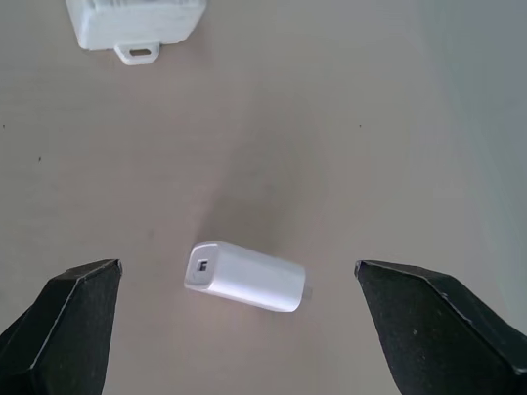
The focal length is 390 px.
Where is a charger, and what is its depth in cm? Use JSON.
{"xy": [245, 277], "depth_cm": 18.3}
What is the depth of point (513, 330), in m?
0.063
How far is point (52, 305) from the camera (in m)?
0.069
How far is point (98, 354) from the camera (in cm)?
8.4
